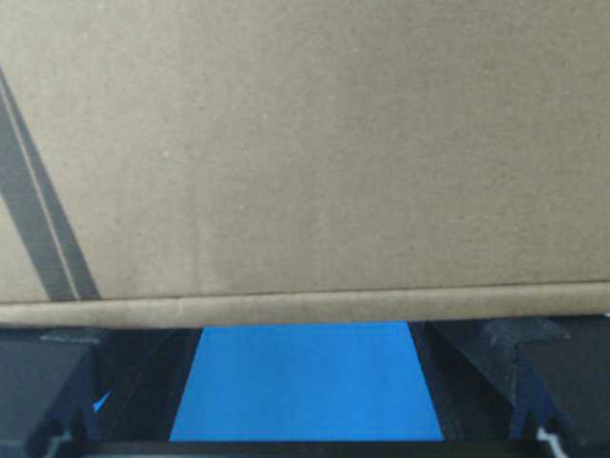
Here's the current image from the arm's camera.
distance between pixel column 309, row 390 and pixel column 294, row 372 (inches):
0.5
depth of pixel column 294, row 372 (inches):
12.6
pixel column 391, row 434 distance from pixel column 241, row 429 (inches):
3.1
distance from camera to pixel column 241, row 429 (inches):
12.8
